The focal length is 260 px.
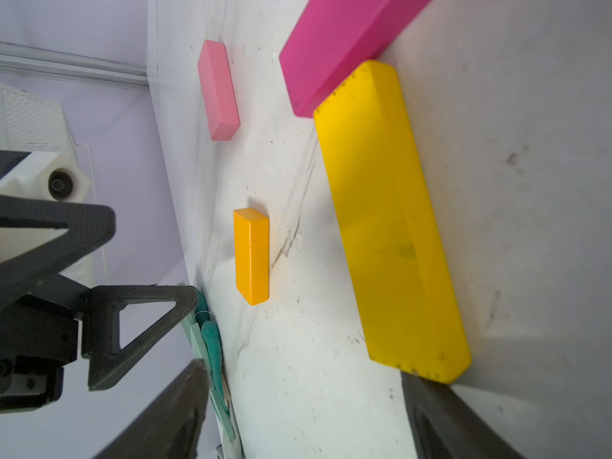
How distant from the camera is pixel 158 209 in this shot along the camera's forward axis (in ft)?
1.74

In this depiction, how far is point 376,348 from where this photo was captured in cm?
9.2

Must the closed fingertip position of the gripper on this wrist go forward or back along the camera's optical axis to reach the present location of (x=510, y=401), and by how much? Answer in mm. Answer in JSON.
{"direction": "back", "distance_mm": 23}

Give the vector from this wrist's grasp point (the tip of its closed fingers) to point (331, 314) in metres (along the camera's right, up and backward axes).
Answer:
(0.014, 0.008, -0.039)

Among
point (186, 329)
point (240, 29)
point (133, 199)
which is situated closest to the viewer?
point (240, 29)

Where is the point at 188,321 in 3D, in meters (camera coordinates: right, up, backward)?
(-0.164, -0.120, -0.361)

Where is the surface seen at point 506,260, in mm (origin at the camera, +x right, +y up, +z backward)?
(53, -8, -69)

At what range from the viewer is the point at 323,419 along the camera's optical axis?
15.7cm

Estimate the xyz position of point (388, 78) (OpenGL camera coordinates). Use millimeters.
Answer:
(26, 44, -80)

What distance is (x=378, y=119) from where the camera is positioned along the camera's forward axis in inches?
3.04

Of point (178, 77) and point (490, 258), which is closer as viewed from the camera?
point (490, 258)

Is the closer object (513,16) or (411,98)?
(513,16)

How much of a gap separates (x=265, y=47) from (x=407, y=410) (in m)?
0.18

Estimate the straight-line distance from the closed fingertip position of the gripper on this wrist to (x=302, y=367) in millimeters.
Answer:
80

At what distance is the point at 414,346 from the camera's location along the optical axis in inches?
3.16

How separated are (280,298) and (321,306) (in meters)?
0.05

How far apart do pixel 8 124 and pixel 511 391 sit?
1.738ft

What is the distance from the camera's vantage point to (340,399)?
14.0 centimetres

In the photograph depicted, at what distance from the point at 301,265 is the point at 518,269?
0.338 ft

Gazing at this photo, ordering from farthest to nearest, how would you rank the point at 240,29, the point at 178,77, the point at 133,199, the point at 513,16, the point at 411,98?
1. the point at 133,199
2. the point at 178,77
3. the point at 240,29
4. the point at 411,98
5. the point at 513,16

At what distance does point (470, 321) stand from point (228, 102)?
0.19 m

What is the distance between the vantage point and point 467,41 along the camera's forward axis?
6.8 centimetres

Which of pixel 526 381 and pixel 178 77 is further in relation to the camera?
pixel 178 77

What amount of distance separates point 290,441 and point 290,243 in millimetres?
152

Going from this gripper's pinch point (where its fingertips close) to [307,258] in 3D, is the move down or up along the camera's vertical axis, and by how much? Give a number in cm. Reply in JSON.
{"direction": "up", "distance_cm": 3.4}

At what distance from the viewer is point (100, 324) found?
0.19 m

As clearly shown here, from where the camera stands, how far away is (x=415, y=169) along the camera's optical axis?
8.0 cm
